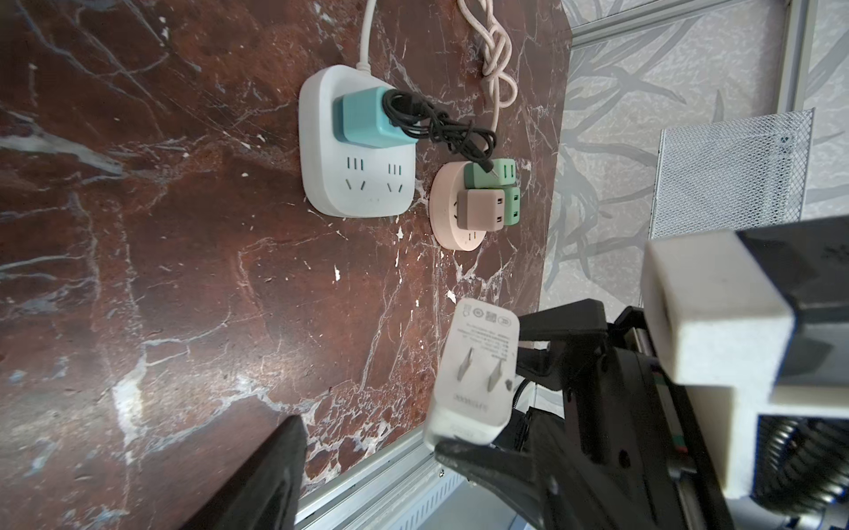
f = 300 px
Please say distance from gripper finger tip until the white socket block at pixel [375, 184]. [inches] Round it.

Looks like 7 in.

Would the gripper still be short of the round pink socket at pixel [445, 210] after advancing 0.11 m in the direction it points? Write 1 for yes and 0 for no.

1

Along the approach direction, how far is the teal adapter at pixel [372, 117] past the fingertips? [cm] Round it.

Approximately 13 cm.

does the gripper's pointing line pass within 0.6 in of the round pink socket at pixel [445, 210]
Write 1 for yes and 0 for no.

0

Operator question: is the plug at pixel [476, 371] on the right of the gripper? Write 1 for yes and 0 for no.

1

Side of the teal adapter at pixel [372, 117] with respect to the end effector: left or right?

The teal adapter at pixel [372, 117]? left.

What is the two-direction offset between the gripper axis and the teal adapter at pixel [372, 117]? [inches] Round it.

Shift 1 in left and 3 in up.

